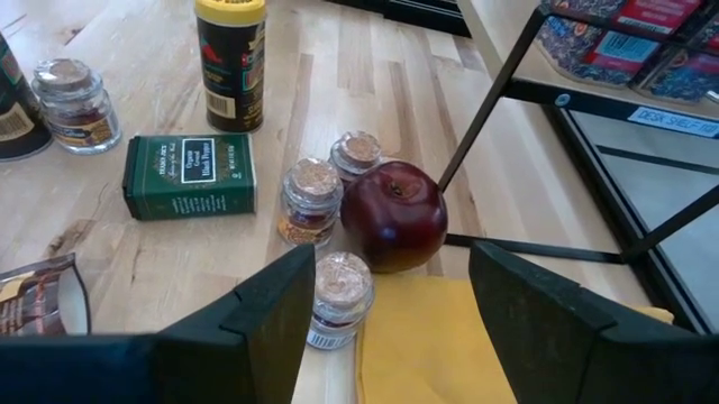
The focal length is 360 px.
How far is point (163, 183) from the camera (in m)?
0.233
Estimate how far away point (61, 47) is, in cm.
34.1
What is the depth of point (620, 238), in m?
0.336
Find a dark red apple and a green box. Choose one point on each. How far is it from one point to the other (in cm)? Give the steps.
Dark red apple: at (393, 217), depth ≈ 21.2 cm
Green box: at (189, 176), depth ≈ 24.0 cm
Offset across the image ≈ 13.5 cm
Depth offset = 24.0 - 21.2 = 2.8 cm
Total distance = √(offset across the image² + depth offset²) = √(13.5² + 2.8²) = 13.8 cm
